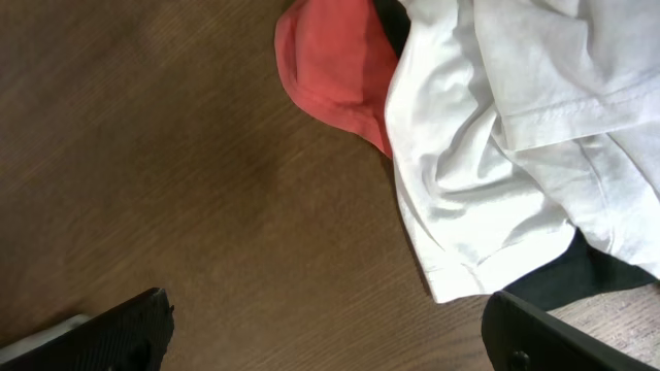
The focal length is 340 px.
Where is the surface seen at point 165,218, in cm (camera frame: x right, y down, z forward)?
(-11.4, 2.5, 23.6)

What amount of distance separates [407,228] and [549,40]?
129mm

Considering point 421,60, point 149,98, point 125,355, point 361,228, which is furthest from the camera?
point 149,98

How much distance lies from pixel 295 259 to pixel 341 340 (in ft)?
0.201

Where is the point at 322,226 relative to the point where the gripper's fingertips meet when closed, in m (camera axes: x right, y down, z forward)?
(-0.003, -0.007, 0.127)

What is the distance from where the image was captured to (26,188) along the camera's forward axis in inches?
9.90

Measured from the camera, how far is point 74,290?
9.64 inches

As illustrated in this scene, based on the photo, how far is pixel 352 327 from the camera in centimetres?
21.8

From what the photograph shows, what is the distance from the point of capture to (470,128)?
197 mm

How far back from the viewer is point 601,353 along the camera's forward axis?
0.197 feet

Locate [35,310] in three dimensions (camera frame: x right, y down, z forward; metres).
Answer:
(-0.219, 0.095, 0.249)

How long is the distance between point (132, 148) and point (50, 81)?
86mm

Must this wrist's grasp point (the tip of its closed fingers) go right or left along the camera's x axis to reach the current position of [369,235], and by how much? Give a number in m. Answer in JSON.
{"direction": "right", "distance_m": 0.028}

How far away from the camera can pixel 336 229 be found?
22.0 cm

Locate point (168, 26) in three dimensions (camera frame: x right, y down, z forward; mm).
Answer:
(-113, -113, 238)

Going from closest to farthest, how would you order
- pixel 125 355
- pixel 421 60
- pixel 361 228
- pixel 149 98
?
pixel 125 355 → pixel 421 60 → pixel 361 228 → pixel 149 98

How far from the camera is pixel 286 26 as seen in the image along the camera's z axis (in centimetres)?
22.3

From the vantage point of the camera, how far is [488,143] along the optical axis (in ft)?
0.649

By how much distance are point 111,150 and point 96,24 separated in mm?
95

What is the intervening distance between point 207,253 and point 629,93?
0.853ft

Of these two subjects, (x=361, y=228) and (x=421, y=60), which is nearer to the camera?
(x=421, y=60)

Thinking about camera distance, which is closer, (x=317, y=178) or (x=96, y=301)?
(x=317, y=178)

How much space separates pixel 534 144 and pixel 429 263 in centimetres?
9.1

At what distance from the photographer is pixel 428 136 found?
0.667 feet

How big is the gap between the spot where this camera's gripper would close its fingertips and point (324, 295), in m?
0.132

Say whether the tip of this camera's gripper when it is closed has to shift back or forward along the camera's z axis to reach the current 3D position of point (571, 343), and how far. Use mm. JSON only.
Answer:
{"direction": "back", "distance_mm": 31}
